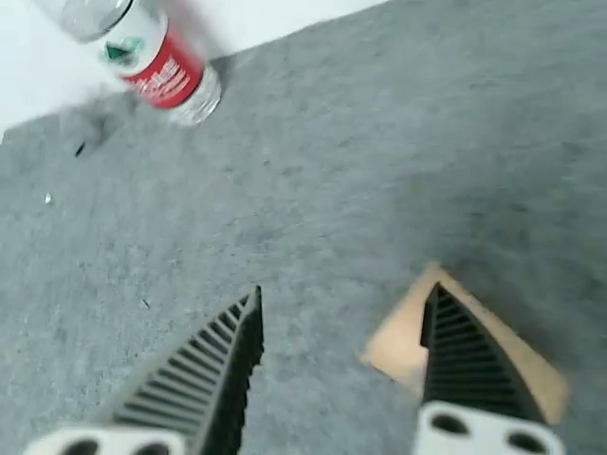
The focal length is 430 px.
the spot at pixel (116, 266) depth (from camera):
38.1 cm
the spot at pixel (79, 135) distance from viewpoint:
51.2 cm
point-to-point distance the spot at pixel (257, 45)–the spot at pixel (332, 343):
30.3 cm
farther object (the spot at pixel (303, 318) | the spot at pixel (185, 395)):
The spot at pixel (303, 318)
